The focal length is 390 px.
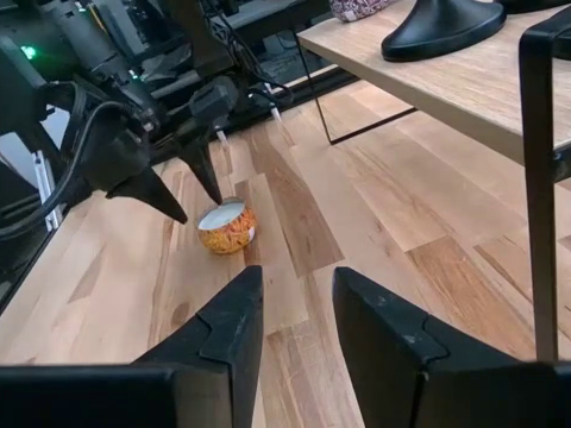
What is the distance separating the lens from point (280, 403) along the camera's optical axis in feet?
0.795

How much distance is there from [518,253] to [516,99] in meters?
0.167

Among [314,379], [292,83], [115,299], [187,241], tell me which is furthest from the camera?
[292,83]

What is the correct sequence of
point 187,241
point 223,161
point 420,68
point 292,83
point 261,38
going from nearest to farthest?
point 420,68, point 187,241, point 223,161, point 292,83, point 261,38

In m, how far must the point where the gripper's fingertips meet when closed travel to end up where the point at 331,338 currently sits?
0.177

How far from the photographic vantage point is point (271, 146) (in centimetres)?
60.0

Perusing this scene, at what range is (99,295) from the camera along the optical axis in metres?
0.417

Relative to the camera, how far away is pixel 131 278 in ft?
1.394

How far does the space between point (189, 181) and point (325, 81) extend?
1.154 ft

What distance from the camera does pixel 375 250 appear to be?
32.9cm

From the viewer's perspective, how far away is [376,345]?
7.6 cm

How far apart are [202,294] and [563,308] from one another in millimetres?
273

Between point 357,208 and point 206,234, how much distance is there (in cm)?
15.4

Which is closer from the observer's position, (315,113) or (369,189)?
(369,189)

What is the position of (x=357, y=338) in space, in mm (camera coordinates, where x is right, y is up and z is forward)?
(16, -27, 86)

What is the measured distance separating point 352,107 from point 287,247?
0.335m

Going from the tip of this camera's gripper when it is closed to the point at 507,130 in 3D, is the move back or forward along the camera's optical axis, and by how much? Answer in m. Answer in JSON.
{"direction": "forward", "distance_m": 0.024}

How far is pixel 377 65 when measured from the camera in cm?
24.6

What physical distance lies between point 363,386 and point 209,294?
0.287 meters

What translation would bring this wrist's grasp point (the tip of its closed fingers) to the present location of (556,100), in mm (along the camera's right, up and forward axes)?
(88, 59, 28)

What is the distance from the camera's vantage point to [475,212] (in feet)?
1.072

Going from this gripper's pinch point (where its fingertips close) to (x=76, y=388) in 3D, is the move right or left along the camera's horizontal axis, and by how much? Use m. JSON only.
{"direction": "left", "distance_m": 0.025}

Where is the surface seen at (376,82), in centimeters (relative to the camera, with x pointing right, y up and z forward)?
(5.7, 8.3, 24.5)

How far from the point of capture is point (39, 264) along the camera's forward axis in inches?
21.38

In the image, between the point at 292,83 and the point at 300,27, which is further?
the point at 300,27

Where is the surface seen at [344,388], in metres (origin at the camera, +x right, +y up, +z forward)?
(0.036, -0.107, 0.237)

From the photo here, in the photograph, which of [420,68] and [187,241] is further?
[187,241]
